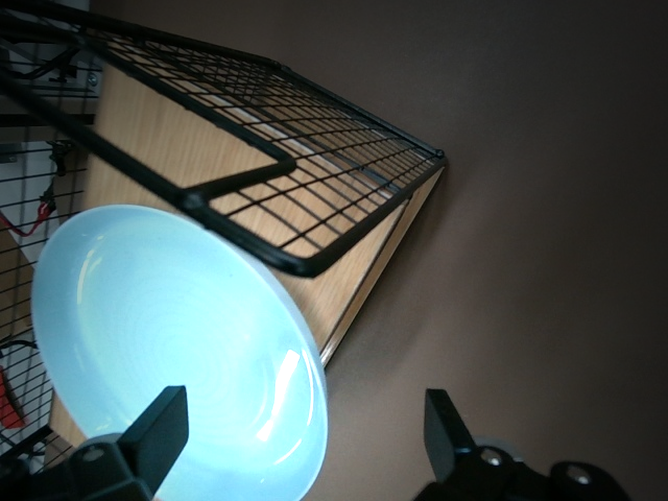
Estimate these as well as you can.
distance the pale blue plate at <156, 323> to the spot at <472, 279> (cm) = 23
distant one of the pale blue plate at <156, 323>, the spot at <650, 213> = spot at <650, 213>
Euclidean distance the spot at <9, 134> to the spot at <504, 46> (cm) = 38
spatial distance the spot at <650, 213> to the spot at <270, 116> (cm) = 26
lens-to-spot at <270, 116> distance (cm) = 18
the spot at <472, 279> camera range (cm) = 32
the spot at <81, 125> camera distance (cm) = 9
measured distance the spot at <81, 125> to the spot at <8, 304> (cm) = 57
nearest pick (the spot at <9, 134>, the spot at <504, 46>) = spot at <504, 46>
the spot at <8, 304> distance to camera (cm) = 52
